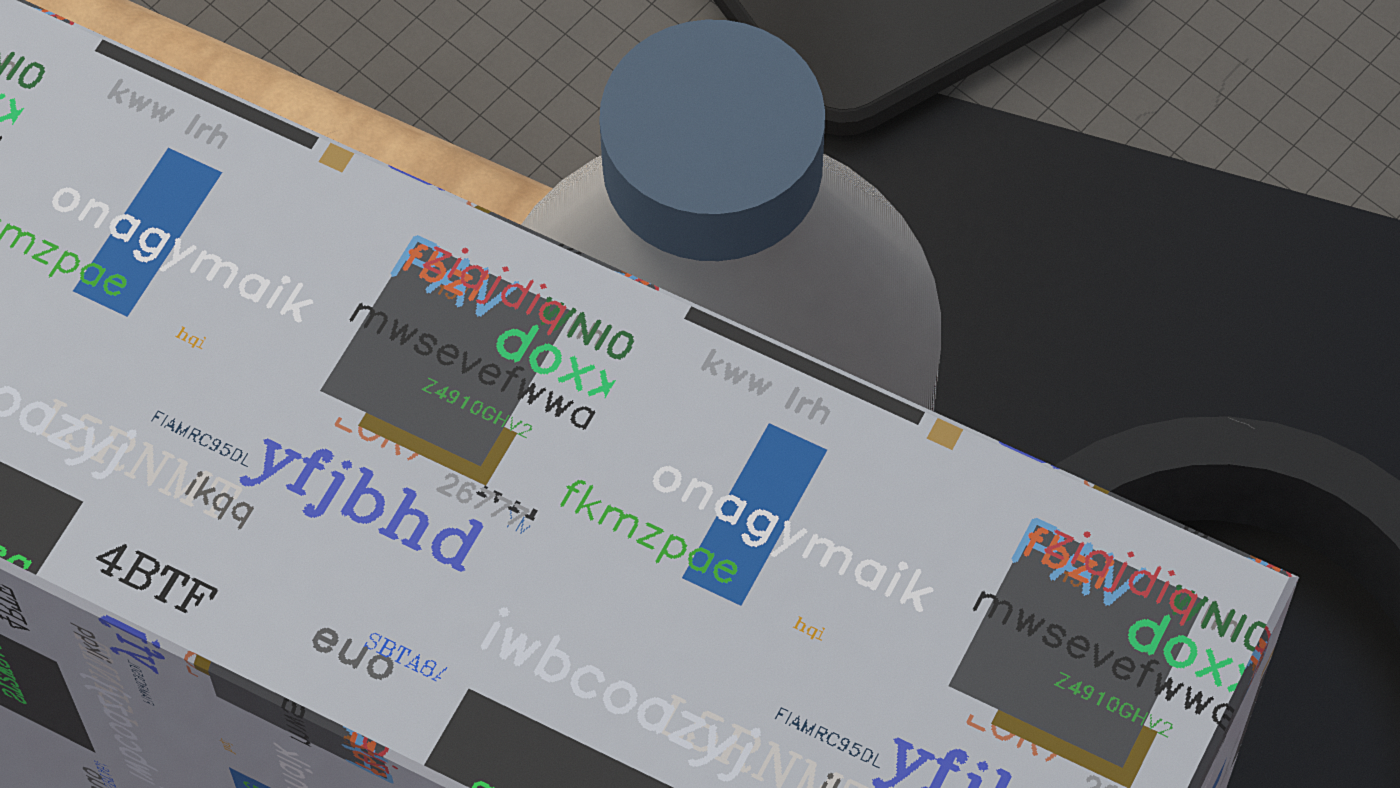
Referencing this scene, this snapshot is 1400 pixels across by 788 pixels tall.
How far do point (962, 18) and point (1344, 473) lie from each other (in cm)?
12.5

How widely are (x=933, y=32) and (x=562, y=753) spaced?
1.255ft

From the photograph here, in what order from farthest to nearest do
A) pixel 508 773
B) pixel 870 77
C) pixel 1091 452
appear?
pixel 870 77
pixel 1091 452
pixel 508 773

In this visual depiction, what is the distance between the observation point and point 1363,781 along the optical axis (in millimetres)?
660

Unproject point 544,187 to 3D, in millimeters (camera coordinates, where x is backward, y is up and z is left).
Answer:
(-692, 39, 29)

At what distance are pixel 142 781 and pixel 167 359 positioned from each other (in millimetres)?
58

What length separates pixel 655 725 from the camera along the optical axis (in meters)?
0.36

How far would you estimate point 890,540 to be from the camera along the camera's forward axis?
1.206 feet

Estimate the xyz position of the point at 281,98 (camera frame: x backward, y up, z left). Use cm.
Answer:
(-69.5, 5.6, 7.9)

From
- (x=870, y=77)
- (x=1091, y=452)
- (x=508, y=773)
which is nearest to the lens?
(x=508, y=773)

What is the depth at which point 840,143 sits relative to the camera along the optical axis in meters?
0.72

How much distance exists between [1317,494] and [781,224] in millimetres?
199

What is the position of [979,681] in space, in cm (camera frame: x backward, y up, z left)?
(-36.1, -2.8, -2.7)

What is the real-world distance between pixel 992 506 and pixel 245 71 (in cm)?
35.7

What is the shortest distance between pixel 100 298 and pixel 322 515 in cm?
3.4

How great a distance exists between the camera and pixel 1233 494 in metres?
0.67

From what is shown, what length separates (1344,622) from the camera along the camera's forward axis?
67.4 centimetres

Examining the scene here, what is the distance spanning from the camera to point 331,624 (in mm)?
364

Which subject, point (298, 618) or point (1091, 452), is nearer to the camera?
point (298, 618)

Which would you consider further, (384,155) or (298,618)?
(384,155)

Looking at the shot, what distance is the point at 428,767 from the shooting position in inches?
14.06

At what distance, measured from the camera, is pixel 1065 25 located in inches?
28.86
